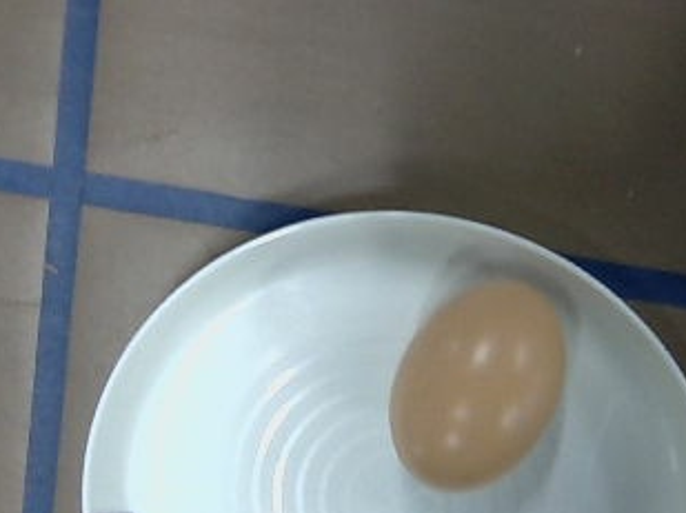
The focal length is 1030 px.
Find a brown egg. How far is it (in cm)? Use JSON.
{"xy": [478, 391], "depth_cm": 26.3}
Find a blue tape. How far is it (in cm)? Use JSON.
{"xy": [67, 176], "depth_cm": 30.1}
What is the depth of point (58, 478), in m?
0.321
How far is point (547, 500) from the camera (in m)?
0.301
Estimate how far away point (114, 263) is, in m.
0.305
